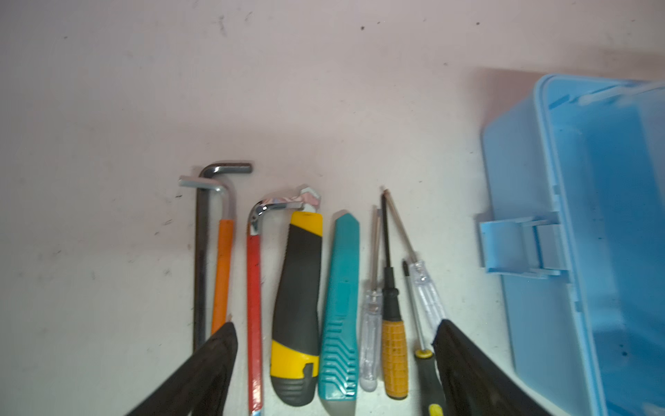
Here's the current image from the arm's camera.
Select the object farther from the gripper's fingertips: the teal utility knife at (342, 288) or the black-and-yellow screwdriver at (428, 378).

black-and-yellow screwdriver

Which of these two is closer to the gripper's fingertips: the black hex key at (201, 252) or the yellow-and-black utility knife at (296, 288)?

yellow-and-black utility knife

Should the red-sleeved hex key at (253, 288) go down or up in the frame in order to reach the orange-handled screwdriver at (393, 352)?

down

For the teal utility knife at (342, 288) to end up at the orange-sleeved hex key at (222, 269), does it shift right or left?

left

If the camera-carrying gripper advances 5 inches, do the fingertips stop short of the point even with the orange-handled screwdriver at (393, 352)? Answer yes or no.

no

